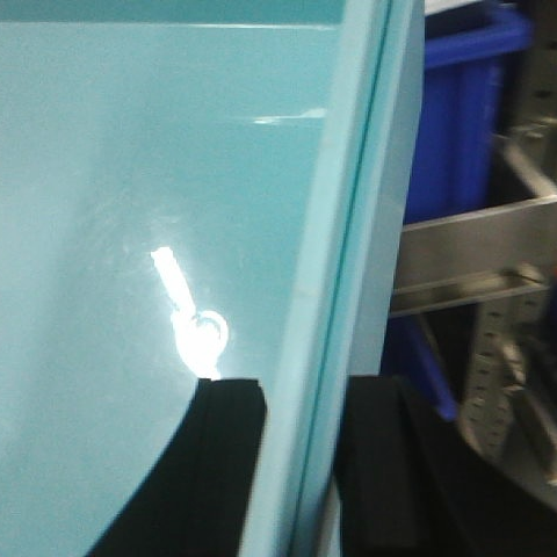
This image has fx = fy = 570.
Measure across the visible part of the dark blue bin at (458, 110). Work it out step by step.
Real size ≈ 16.1 cm
Edge pixels: (428, 219), (482, 27)
Apparent size = √((482 - 428)² + (219 - 27)²) = 199 px
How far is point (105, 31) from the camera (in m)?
0.246
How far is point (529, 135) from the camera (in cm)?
52.0
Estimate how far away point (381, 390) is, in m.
0.107
